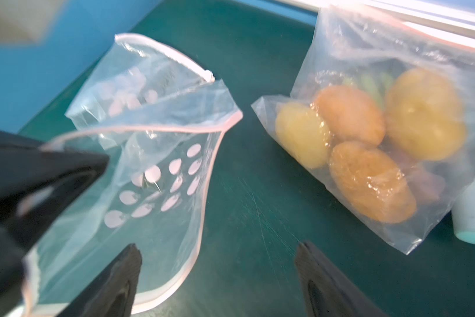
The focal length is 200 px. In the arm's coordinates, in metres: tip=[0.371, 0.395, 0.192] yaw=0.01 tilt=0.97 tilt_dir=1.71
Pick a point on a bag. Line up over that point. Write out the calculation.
Bag: at (382, 121)
Going straight down, the gripper lands at: (240, 261)
Error right in the image ≈ 0.166 m
Error up in the image ≈ 0.126 m
Image right, in the arm's axes = (cos(yaw), sin(yaw)) = (cos(0.01), sin(0.01)) = (1.000, 0.010)
Image up, in the arm's axes = (-sin(yaw), cos(yaw)) = (-0.010, 1.000)
Move = error right × image right + error up × image up = 0.166 × (1.000, 0.010) + 0.126 × (-0.010, 1.000) = (0.165, 0.128) m
Target = tip + move = (0.371, 0.395) + (0.165, 0.128) = (0.536, 0.523) m
Distance to move = √(0.165² + 0.128²) = 0.209 m
Lined up before the move (within 0.02 m)? 0.209 ≥ 0.02, so no
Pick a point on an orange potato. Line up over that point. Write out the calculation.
Orange potato: at (351, 113)
Going straight down, the gripper lands at: (240, 261)
Error right in the image ≈ 0.138 m
Error up in the image ≈ 0.138 m
Image right, in the arm's axes = (cos(yaw), sin(yaw)) = (cos(0.01), sin(0.01)) = (1.000, 0.010)
Image up, in the arm's axes = (-sin(yaw), cos(yaw)) = (-0.010, 1.000)
Move = error right × image right + error up × image up = 0.138 × (1.000, 0.010) + 0.138 × (-0.010, 1.000) = (0.137, 0.139) m
Target = tip + move = (0.371, 0.395) + (0.137, 0.139) = (0.508, 0.534) m
Distance to move = √(0.137² + 0.139²) = 0.195 m
Lined up before the move (within 0.02 m)? 0.195 ≥ 0.02, so no
